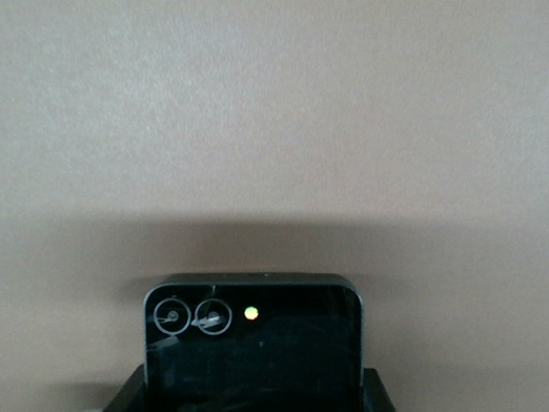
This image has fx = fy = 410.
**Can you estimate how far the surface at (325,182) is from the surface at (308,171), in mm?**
7 millimetres

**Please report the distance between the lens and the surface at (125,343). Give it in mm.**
148 millimetres

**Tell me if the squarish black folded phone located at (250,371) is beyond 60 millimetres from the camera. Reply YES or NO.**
YES

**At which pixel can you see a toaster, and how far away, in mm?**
no toaster in view

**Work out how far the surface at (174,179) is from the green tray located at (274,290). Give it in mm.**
not in view

